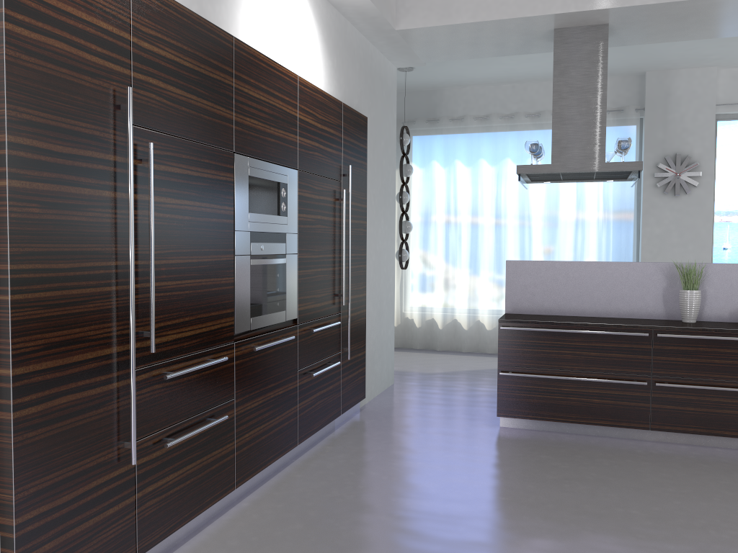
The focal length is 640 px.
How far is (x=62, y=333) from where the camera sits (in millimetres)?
2258

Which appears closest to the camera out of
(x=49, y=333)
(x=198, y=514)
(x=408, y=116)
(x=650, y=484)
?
(x=49, y=333)

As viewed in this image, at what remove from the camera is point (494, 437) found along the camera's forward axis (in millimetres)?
4742

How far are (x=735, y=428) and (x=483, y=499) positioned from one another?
2.11 m

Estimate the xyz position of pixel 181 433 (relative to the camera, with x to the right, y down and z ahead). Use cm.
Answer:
(-86, 72, 295)

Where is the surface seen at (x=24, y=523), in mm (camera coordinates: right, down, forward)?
(-1142, 818, 2117)

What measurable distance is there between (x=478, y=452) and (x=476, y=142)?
497 cm

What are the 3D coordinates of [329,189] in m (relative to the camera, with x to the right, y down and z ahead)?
(-0.29, -0.63, 4.61)

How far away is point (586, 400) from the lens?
476cm

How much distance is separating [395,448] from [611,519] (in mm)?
1575

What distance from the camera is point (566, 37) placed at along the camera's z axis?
5.20m

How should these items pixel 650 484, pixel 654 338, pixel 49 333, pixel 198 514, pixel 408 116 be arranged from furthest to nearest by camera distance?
pixel 408 116, pixel 654 338, pixel 650 484, pixel 198 514, pixel 49 333

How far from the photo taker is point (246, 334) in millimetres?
3546

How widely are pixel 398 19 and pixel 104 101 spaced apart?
343 centimetres

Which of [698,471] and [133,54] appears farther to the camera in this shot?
[698,471]

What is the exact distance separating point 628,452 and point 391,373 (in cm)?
261

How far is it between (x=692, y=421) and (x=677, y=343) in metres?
0.56

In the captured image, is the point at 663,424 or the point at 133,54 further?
the point at 663,424

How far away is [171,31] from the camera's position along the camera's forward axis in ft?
9.22

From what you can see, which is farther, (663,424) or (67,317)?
(663,424)

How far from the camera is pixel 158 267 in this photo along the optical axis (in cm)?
276

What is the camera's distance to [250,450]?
358 cm

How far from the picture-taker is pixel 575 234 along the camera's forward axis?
7.96 metres
